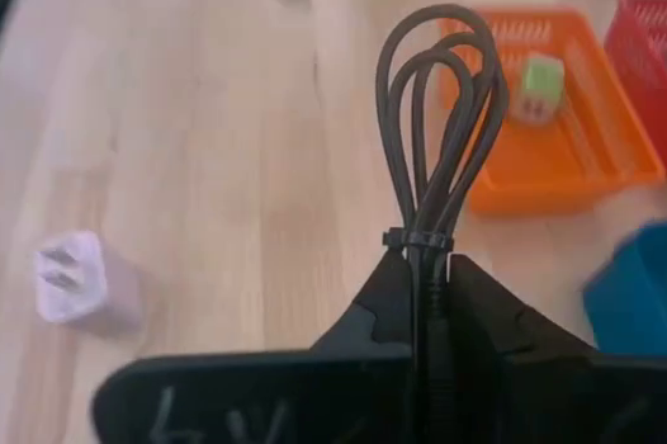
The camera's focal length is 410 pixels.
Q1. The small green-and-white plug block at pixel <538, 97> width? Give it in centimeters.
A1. Approximately 3.1 cm

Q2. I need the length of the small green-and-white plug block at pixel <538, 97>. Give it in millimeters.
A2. Approximately 51 mm

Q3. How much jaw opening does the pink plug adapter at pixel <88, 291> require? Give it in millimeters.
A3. Approximately 46 mm

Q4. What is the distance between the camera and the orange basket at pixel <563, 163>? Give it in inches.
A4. Approximately 11.9 in

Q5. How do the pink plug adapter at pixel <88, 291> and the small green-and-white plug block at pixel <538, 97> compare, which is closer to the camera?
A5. The pink plug adapter

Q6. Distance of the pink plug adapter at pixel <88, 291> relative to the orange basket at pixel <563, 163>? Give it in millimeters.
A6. Approximately 299 mm

